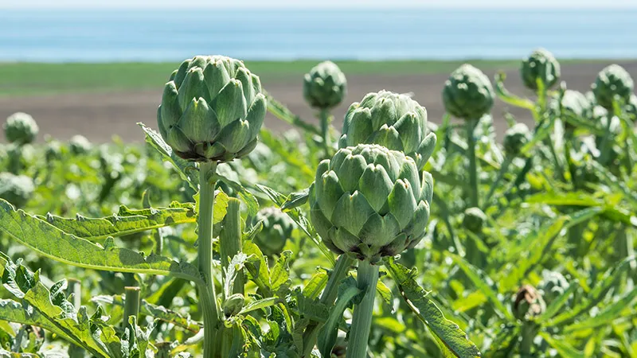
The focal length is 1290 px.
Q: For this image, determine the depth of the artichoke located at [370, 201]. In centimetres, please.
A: Depth: 106cm.
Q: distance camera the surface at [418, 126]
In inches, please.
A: 46in from the camera.
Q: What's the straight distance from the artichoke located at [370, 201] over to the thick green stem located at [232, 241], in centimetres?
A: About 17cm, straight-line.
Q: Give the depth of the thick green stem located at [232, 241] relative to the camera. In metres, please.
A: Roughly 1.18m from the viewpoint.
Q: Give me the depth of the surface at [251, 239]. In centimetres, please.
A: Close to 119cm.
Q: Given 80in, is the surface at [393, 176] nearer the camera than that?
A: yes
